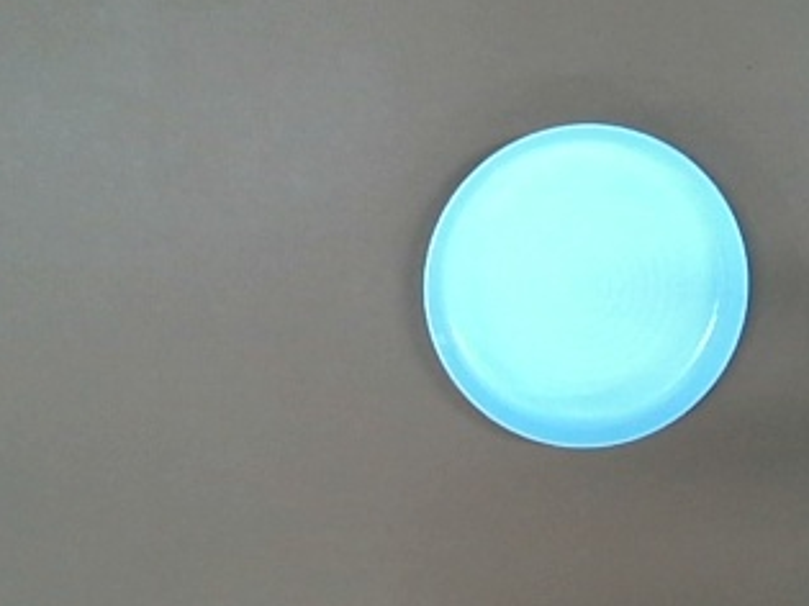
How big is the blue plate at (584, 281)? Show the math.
Physical size ≈ 18.6 cm
Edges: (425, 285), (748, 285)
Size in the image = 748 − 425 = 323 px
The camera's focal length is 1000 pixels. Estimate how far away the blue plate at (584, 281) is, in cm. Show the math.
Depth = focal length × physical size ÷ size in the image = 1000 × 18.6 ÷ 323 = 57.6 cm
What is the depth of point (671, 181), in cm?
56.6
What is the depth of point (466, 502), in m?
0.612
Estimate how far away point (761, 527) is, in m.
0.614
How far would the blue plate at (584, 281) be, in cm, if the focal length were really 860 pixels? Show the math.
Depth = focal length × physical size ÷ size in the image = 860 × 18.6 ÷ 323 = 49.5 cm
